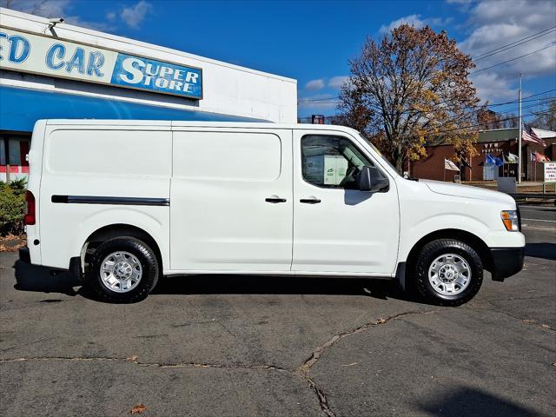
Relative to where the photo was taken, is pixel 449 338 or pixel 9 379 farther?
pixel 449 338

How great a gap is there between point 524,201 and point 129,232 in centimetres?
2703

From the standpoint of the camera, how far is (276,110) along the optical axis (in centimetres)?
2239

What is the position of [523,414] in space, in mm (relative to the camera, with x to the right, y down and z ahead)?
(1612, 1355, 3205)

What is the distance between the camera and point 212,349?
4250 millimetres

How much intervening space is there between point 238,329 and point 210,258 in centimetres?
110

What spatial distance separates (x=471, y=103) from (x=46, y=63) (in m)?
32.2

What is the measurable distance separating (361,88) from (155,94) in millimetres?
22566

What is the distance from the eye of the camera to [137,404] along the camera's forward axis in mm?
3260

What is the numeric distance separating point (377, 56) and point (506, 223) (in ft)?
106

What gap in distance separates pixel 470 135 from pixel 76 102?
33177 millimetres

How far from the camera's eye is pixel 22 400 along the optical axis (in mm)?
3291

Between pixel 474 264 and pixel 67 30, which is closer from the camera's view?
pixel 474 264

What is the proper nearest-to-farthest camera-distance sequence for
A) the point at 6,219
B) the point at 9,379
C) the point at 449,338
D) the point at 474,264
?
the point at 9,379 → the point at 449,338 → the point at 474,264 → the point at 6,219

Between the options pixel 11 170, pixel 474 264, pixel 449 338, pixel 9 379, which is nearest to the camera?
pixel 9 379

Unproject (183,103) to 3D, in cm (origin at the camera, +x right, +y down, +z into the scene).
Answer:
(-360, -400, 1862)

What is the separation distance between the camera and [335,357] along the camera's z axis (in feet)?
13.5

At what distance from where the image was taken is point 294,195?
5.53m

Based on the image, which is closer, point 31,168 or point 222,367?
point 222,367

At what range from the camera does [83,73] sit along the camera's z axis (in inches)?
586

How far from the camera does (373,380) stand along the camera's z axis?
369 cm

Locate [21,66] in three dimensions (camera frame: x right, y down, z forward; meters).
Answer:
(-7.00, -3.87, 13.30)

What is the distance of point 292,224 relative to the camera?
5.54 meters
